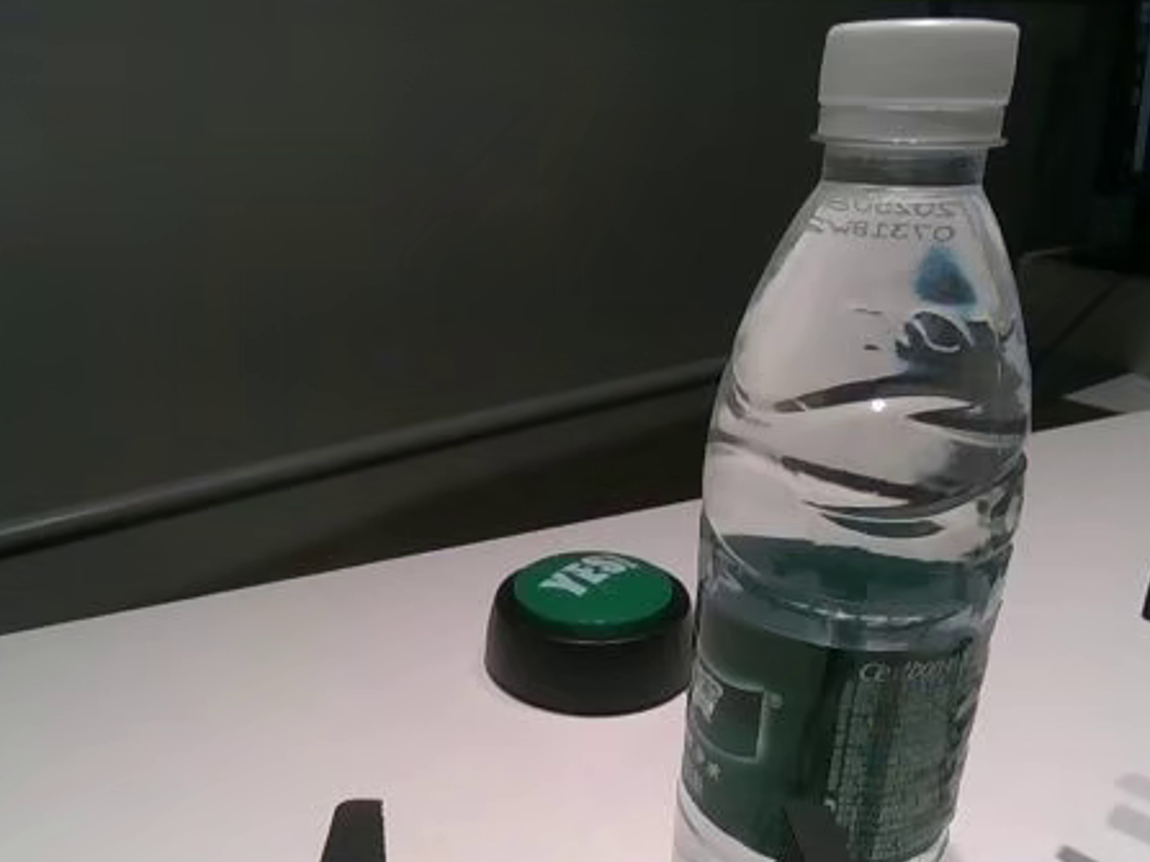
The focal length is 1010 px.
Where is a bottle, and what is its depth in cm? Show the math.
Pixel: (865, 562)
Endpoints: (703, 512), (1013, 543)
Size in the image = sqrt((1013 - 703)^2 + (543 - 512)^2) = 312 px
True size: about 5.7 cm
Distance = focal length * true size / size in the image = 1010 * 5.7 / 312 = 18.5 cm
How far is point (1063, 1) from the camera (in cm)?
95.2
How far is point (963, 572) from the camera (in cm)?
18.3
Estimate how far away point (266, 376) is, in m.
0.771
